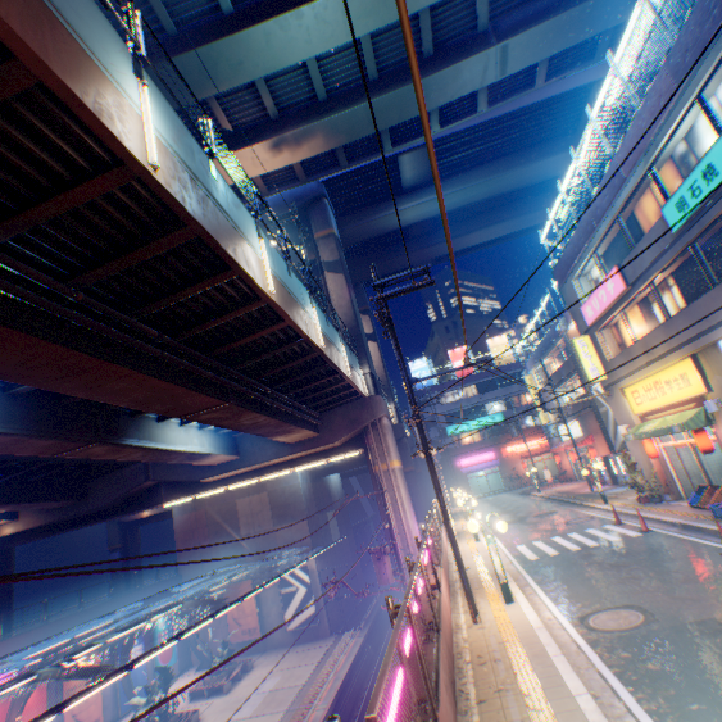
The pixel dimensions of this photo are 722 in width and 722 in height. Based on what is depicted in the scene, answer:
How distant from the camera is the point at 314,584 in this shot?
32.7m

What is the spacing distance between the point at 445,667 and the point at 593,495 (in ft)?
78.8

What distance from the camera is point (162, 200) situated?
8028 mm

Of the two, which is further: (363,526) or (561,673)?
(363,526)

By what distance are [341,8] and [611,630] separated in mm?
23458

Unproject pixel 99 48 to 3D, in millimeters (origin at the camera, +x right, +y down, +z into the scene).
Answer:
(-4007, -4765, 6473)

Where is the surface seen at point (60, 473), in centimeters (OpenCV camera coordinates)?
(-1887, 715, 2546)

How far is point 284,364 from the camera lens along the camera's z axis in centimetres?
1686

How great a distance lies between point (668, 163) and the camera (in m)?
13.7

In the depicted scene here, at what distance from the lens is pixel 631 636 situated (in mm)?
7539

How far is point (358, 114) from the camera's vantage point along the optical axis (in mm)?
23096

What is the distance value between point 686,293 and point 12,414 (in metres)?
22.6

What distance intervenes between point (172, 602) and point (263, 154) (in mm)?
23872

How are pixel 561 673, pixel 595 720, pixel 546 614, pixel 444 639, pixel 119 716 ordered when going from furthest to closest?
1. pixel 119 716
2. pixel 546 614
3. pixel 444 639
4. pixel 561 673
5. pixel 595 720

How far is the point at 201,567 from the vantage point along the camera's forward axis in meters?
34.8

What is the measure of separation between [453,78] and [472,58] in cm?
124

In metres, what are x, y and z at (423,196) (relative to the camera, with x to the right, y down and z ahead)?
(5.02, -13.09, 33.56)

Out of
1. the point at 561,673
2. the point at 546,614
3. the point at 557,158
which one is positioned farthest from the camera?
the point at 557,158

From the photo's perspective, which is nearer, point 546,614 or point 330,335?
point 546,614

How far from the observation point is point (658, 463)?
1863 cm

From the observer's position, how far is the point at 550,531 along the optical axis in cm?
1918

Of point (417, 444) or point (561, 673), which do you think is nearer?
point (561, 673)

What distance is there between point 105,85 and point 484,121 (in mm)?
28934
